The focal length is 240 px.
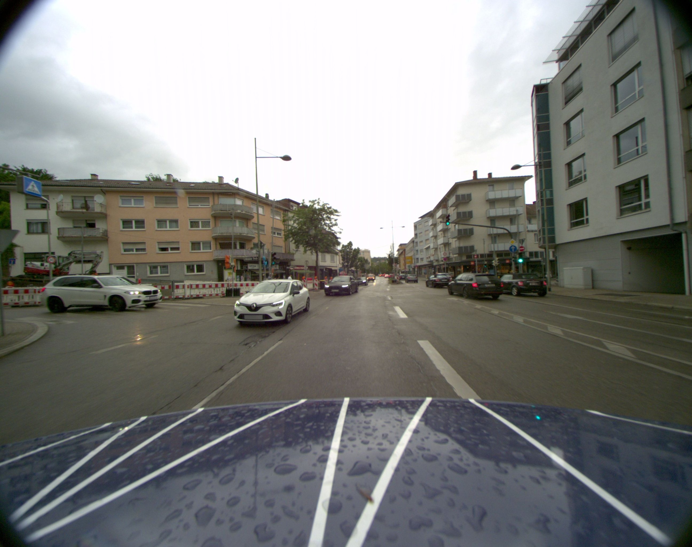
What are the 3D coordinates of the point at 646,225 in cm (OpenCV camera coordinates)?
(1580, -267, 1283)

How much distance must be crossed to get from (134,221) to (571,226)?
43250 millimetres

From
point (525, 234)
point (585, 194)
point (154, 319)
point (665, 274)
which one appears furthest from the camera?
point (525, 234)

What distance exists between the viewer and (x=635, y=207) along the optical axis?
15029mm

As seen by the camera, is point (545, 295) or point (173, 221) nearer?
point (545, 295)

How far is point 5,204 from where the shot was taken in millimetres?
29254

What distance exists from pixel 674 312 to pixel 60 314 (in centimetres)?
2522

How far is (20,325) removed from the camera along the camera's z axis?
889cm

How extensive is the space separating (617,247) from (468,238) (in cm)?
2605

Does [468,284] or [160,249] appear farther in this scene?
[160,249]

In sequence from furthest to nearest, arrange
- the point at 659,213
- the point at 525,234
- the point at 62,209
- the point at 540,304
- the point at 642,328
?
1. the point at 525,234
2. the point at 62,209
3. the point at 659,213
4. the point at 540,304
5. the point at 642,328

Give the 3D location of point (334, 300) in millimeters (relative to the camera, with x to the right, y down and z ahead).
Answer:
(-813, 1543, 15266)

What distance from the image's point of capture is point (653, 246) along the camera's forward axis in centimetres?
1419

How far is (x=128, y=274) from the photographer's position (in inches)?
1138

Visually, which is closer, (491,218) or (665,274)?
(665,274)

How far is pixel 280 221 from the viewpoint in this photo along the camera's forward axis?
3809 cm

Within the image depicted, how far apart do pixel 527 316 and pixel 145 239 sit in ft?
121

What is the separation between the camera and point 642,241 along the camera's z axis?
1427 centimetres

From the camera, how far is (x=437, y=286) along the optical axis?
23.5m

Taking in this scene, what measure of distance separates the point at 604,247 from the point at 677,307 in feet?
25.9

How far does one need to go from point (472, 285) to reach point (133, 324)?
15.1 meters

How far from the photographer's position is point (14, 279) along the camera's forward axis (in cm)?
2475

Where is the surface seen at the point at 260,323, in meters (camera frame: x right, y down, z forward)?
(-2.56, 1.40, 7.18)
